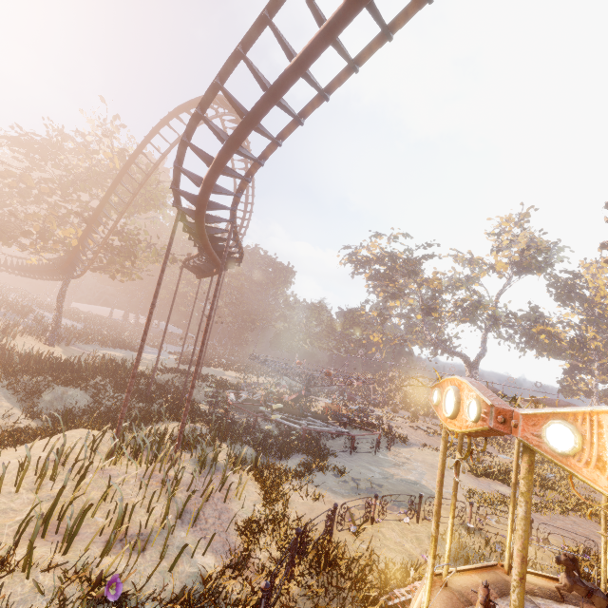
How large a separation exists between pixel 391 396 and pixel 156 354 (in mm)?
34127

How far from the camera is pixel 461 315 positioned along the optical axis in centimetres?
4894

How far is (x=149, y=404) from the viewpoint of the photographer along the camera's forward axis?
18719 mm

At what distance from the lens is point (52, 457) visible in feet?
29.6

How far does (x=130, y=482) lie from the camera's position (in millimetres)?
8914

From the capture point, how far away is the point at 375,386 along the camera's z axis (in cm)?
5512

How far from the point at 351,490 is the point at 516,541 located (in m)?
11.3

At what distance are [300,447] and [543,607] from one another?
12019 mm

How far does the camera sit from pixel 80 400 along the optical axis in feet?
52.7

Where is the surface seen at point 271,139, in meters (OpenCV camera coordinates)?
(-0.94, -4.72, 8.70)

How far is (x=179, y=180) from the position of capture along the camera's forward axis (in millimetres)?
10523

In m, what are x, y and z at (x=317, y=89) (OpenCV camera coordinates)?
(0.35, -5.42, 7.70)

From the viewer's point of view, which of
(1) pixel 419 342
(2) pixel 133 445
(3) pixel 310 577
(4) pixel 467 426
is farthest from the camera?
(1) pixel 419 342

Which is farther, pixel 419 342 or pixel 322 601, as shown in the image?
pixel 419 342

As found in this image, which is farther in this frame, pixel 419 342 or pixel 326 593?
pixel 419 342

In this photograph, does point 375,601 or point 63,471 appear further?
point 63,471

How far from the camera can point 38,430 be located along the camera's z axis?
1184cm

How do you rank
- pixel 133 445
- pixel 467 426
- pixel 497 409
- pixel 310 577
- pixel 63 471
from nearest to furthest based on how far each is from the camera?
pixel 497 409 < pixel 467 426 < pixel 310 577 < pixel 63 471 < pixel 133 445

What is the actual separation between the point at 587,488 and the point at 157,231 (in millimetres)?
78889

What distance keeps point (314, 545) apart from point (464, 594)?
13.3ft

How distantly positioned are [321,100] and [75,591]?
37.9ft

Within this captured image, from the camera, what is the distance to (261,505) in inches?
401

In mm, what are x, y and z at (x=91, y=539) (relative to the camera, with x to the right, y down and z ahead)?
(-4174, 4622, 5977)
